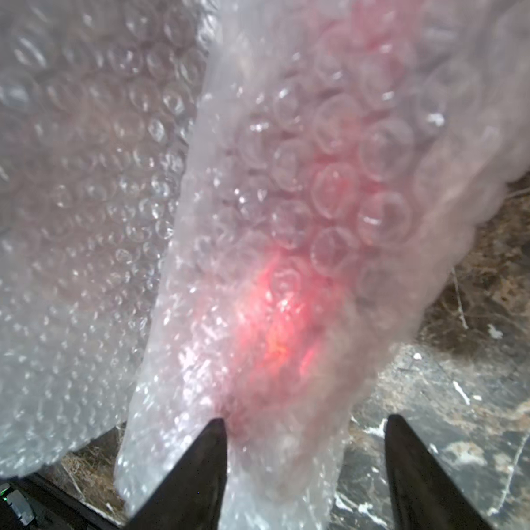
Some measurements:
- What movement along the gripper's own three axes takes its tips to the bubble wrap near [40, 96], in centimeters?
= left 7.1, up 9.0, forward 2.5
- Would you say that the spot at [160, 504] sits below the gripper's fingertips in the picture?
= yes
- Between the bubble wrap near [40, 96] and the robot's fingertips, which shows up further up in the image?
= the bubble wrap near [40, 96]
